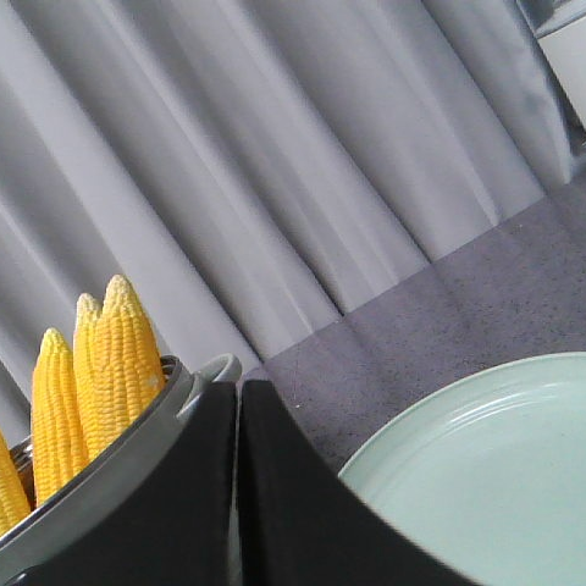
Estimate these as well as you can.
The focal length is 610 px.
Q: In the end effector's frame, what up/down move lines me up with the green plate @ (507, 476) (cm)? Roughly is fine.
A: Down: 14 cm.
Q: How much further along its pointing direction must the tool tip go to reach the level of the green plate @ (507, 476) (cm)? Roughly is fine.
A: 15 cm.
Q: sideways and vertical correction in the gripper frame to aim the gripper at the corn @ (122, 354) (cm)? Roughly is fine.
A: Left: 7 cm, then down: 12 cm.
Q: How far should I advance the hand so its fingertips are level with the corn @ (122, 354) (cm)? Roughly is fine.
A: 25 cm.
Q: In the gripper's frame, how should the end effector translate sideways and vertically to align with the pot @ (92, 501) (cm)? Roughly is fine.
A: Left: 7 cm, then down: 14 cm.
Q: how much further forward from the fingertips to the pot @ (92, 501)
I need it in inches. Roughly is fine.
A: 5 in.
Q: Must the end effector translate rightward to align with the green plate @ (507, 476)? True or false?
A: True.
